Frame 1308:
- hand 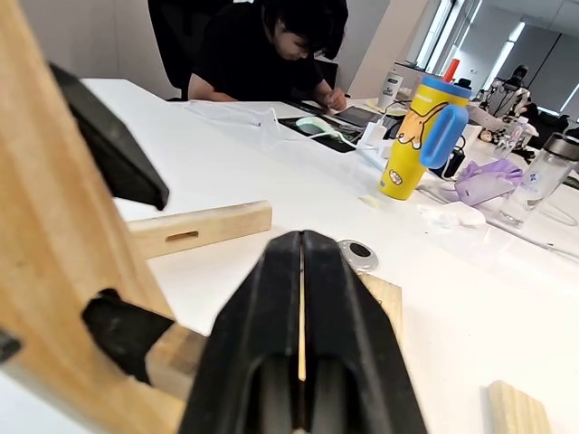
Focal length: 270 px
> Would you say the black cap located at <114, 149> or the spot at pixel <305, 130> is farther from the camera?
spot at pixel <305, 130>
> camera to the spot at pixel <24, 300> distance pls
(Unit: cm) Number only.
6.3
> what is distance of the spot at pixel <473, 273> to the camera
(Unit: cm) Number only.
30.0
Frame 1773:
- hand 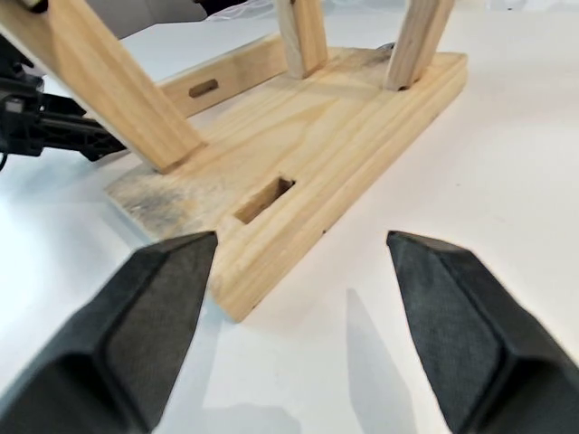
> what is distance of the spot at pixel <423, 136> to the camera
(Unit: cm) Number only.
18.6
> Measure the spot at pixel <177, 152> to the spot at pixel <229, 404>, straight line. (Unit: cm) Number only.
15.7
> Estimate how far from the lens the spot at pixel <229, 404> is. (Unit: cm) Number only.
10.5
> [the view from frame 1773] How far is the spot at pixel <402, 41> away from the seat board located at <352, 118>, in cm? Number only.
5.6
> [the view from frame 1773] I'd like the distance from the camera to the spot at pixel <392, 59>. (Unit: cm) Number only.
18.1
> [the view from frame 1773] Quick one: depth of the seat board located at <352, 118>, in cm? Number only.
17.6
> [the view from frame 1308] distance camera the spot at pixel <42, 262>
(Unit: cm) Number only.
6.6
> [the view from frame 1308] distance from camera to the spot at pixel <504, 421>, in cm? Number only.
16.2
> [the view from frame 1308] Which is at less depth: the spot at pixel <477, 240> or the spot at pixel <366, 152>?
spot at pixel <477, 240>
